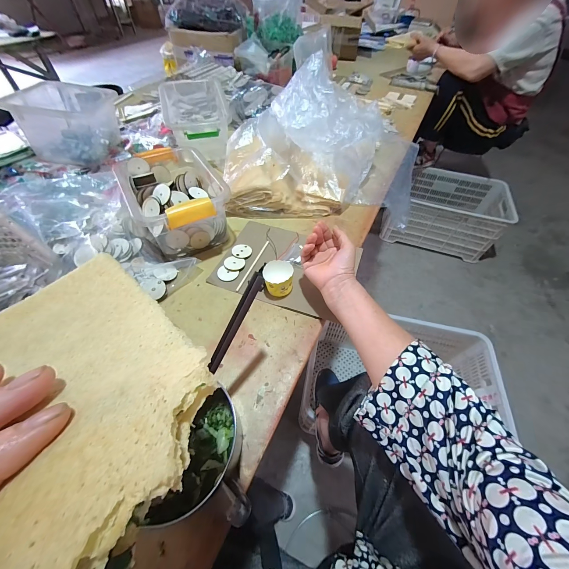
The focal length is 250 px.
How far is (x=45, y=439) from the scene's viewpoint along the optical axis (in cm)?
9.7

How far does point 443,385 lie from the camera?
283 mm

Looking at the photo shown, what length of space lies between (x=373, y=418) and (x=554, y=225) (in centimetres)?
220.7

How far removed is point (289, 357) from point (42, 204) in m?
0.588

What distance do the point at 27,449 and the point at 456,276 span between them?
1.734 meters

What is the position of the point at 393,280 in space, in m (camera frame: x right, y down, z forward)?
(0.633, -0.024, 1.459)

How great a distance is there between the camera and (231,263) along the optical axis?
1.748 feet

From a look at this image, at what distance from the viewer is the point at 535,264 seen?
146.2 cm

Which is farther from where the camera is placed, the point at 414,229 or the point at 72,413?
the point at 414,229

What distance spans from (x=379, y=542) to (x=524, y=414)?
1.124 meters

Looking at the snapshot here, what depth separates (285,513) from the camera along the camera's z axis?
76.1cm

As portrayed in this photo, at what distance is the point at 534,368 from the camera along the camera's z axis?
110.4 centimetres

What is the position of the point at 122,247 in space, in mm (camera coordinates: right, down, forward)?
(-318, -72, 495)

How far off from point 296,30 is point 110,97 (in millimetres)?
847

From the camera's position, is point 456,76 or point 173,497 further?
point 456,76

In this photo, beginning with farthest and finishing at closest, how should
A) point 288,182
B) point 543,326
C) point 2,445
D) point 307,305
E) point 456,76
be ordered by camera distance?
point 543,326
point 456,76
point 288,182
point 307,305
point 2,445

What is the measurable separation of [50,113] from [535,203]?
2.582 meters

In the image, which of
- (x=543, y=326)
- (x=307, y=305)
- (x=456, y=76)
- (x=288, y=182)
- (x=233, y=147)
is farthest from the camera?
(x=543, y=326)

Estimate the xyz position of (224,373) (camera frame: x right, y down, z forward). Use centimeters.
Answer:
(-9.5, 14.1, 39.9)

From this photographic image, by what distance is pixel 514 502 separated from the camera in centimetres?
19.2

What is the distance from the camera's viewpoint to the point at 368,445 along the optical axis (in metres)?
0.342

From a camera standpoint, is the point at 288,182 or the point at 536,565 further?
the point at 288,182

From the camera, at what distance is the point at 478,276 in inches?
56.20
